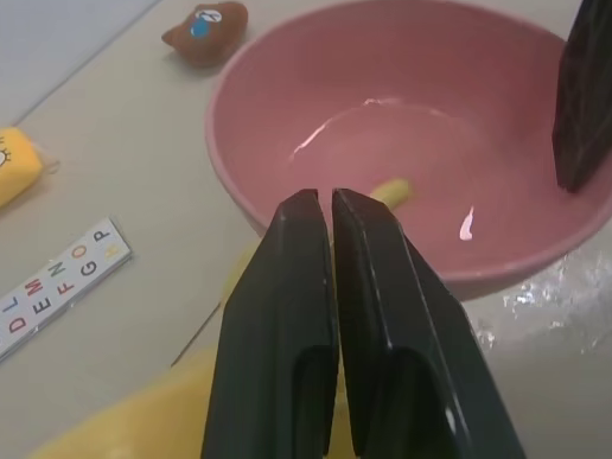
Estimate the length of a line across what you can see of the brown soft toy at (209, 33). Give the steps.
True size ≈ 9.3 cm
Edges: (183, 56), (243, 6)
Size in the image = √((243 − 183)² + (56 − 6)²) = 78 px
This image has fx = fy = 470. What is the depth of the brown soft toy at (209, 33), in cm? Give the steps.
Depth = focal length × true size / size in the image = 470 × 9.3 / 78 = 56.0 cm
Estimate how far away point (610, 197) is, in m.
0.13
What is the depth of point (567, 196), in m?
0.16
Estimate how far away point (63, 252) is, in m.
0.43
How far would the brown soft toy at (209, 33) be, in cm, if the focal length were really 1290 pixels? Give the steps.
Depth = focal length × true size / size in the image = 1290 × 9.3 / 78 = 153.8 cm
